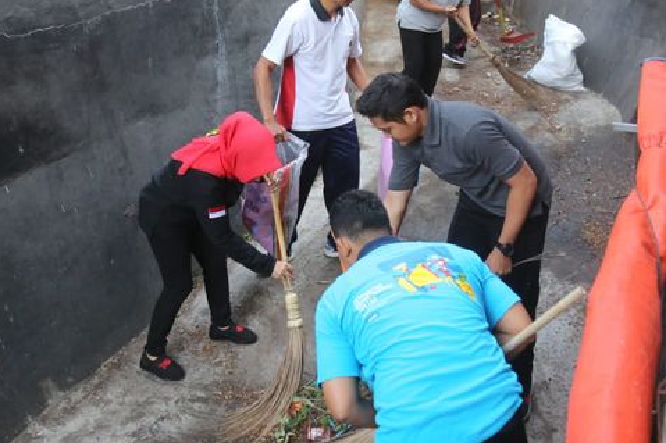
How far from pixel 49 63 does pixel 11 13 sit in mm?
305

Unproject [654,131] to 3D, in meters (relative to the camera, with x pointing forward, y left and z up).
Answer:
(3.25, -1.52, 0.43)

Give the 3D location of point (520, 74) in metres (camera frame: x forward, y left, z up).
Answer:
(7.81, -2.14, 1.69)

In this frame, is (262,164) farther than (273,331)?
No

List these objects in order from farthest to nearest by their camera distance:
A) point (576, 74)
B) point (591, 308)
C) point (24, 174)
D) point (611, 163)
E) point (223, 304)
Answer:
point (576, 74) > point (611, 163) > point (223, 304) > point (24, 174) > point (591, 308)

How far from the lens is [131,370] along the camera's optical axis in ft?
13.0

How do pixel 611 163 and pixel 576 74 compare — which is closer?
pixel 611 163

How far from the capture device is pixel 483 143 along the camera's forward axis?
108 inches

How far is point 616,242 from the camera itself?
253 cm

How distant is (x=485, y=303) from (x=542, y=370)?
5.29ft

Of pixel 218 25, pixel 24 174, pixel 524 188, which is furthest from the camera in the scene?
pixel 218 25

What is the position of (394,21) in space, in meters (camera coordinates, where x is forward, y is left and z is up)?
(9.91, -0.89, 2.93)

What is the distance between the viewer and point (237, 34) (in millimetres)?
4993

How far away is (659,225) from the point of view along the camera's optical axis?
2.57m

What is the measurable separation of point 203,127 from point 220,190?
1.59 meters

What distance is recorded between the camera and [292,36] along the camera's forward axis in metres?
4.01

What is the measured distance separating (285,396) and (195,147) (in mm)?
1327

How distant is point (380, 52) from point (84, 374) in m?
6.03

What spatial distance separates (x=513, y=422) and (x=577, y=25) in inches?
261

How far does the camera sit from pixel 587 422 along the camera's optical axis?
183cm

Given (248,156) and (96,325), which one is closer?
(248,156)

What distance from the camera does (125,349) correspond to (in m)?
4.14

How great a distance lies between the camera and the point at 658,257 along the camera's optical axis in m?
2.42
